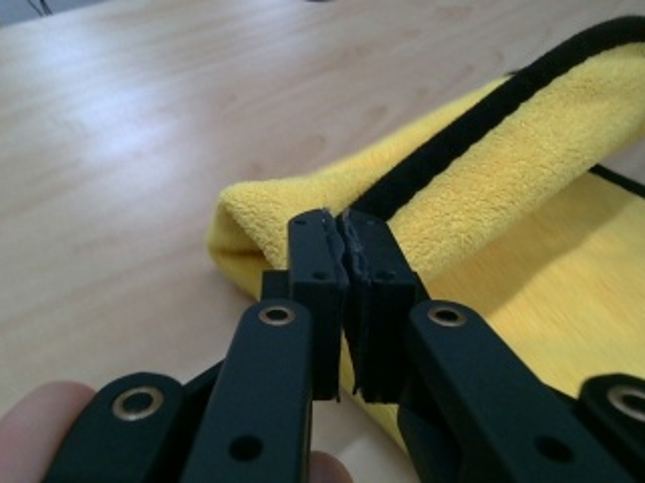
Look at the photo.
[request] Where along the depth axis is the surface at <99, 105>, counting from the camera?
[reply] about 10.2 inches
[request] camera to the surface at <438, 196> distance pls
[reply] about 6.2 inches
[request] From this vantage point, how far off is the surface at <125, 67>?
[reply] about 11.3 inches
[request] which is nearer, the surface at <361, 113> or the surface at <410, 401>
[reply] the surface at <410, 401>
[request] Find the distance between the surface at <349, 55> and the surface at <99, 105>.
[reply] about 6.8 inches
